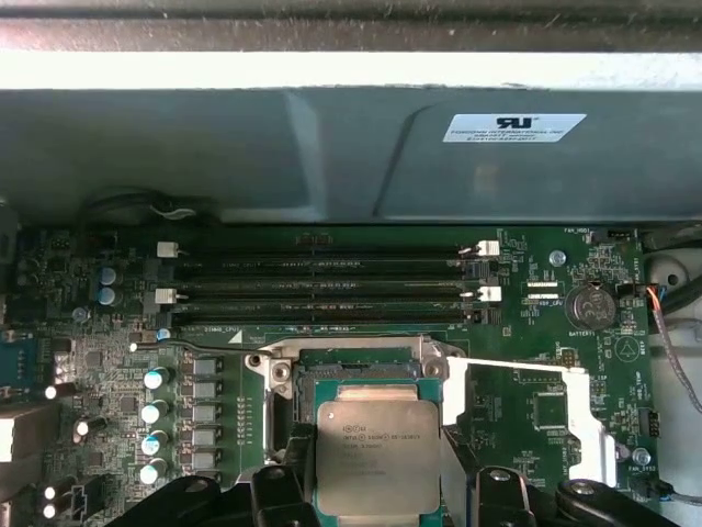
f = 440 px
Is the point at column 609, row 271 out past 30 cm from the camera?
nope
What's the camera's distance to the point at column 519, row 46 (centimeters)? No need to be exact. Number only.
6
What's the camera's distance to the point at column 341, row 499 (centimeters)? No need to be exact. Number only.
14
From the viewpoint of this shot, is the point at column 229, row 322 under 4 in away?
nope
